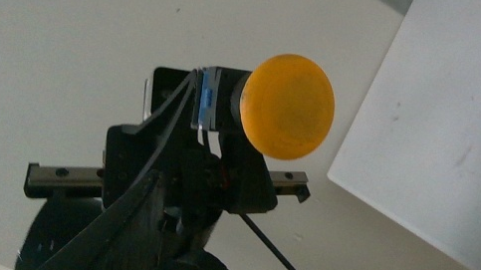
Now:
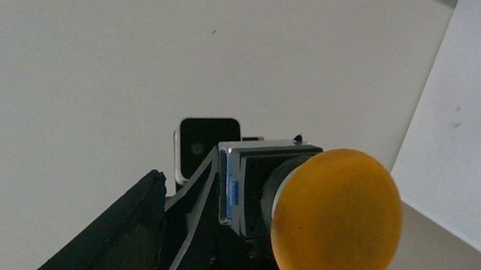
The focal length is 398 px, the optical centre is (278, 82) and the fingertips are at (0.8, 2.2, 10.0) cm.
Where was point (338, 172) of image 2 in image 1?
[291, 67]
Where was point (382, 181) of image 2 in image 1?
[322, 81]
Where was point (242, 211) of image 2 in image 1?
[214, 110]
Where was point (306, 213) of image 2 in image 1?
[267, 91]
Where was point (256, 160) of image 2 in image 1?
[229, 71]
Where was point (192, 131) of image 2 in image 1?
[164, 78]
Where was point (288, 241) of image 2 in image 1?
[253, 106]
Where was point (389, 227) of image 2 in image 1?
[324, 114]
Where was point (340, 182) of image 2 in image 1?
[292, 74]
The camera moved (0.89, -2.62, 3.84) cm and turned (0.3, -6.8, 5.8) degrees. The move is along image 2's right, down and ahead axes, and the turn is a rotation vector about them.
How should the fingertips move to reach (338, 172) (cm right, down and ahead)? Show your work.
In image 1: (291, 67)
Lens distortion: small
Corrected for the turn = (291, 67) rotated by (-0.3, 6.8, -5.8) degrees = (337, 65)
Shift in y = 65 - 172 = -107 px
Pixels from centre = 65 - 82 = -17 px
Depth = (focal length × move down - pixels from centre × move ahead) / shift = (398 × (-2.62) - (-17) × 3.84) / (-107) = (-1042.76 - (-65.28)) / (-107) = -977.48 / (-107) = 9.1 cm
Right of the camera = (x - centre x) × depth / focal length = (338 - 278) × 9.1 / 398 = 1.4 cm
Down from the camera = (y - centre y) × depth / focal length = (172 - 82) × 9.1 / 398 = 2.1 cm
From the fingertips = (right, down, depth) - fingertips = (1.4, 2.1, 9.1) - (0.8, 2.2, 10.0) = (0.6, -0.1, -0.9) cm
Is that point where the fingertips would close? yes
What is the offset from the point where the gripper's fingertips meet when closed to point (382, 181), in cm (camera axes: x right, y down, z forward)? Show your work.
In image 1: (322, 81)
Lens distortion: small
Corrected for the turn = (322, 81) rotated by (-0.3, 6.8, -5.8) degrees = (370, 76)
Shift in y = 76 - 181 = -105 px
Pixels from centre = 76 - 82 = -6 px
Depth = (focal length × move down - pixels from centre × move ahead) / shift = (398 × (-2.62) - (-6) × 3.84) / (-105) = (-1042.76 - (-23.04)) / (-105) = -1019.72 / (-105) = 9.7 cm
Right of the camera = (x - centre x) × depth / focal length = (382 - 278) × 9.7 / 398 = 2.5 cm
Down from the camera = (y - centre y) × depth / focal length = (181 - 82) × 9.7 / 398 = 2.4 cm
From the fingertips = (right, down, depth) - fingertips = (2.5, 2.4, 9.7) - (0.8, 2.2, 10.0) = (1.7, 0.2, -0.3) cm
Is that point where the fingertips would close? yes
